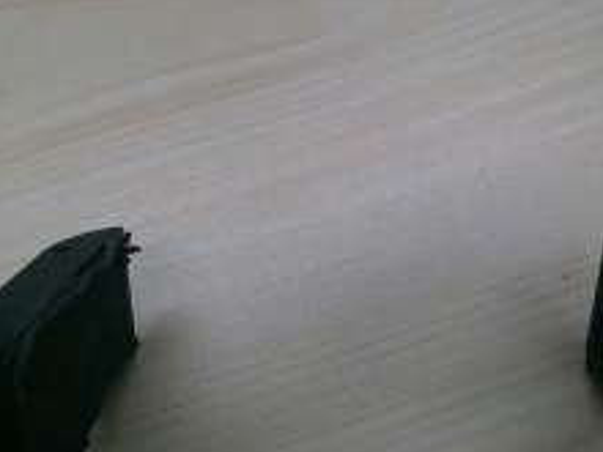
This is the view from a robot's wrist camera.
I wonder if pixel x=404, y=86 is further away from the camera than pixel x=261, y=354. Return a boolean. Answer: True
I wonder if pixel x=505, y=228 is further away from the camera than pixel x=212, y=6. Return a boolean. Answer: False
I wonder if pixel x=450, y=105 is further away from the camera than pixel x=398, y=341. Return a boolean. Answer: True
